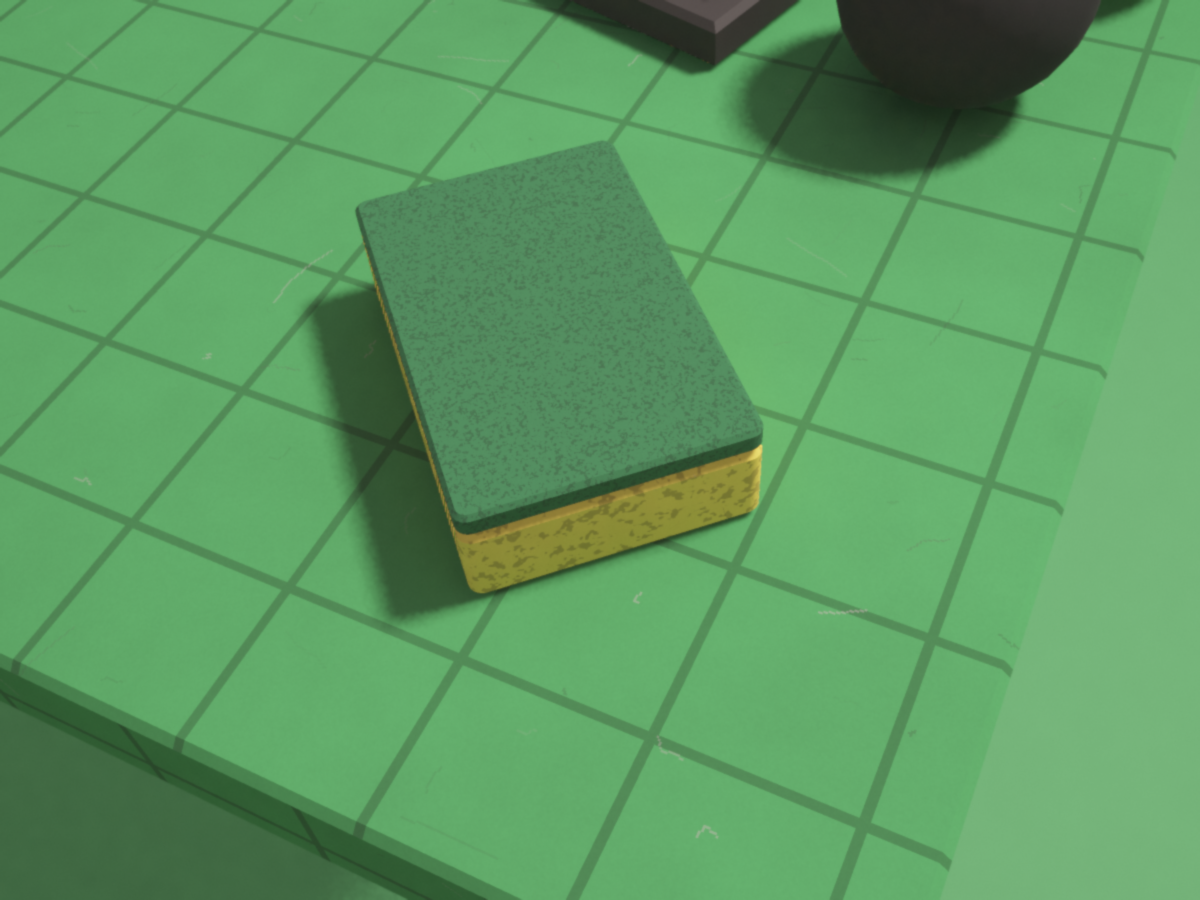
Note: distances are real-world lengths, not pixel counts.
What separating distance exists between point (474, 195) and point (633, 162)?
62 mm

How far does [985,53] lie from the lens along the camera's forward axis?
307 mm

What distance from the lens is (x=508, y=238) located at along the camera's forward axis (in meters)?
0.284

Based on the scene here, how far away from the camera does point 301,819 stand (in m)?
0.240

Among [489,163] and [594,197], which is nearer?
[594,197]

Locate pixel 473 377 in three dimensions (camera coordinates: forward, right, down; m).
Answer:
(0.259, -0.025, -0.015)

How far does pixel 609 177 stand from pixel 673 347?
55mm

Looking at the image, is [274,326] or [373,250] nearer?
[373,250]

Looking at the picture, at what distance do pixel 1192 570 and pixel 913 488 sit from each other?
1172 mm

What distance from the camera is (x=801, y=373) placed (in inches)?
11.45

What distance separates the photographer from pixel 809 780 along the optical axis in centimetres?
23.1

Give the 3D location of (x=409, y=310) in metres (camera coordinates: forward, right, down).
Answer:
(0.272, -0.040, -0.029)

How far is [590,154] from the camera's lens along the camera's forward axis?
30.0cm

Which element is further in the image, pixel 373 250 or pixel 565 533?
pixel 373 250

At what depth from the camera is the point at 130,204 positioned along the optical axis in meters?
0.341

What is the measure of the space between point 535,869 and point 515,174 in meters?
0.155

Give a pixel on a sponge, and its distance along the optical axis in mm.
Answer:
[558,365], 259 mm

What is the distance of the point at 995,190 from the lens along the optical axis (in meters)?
0.325
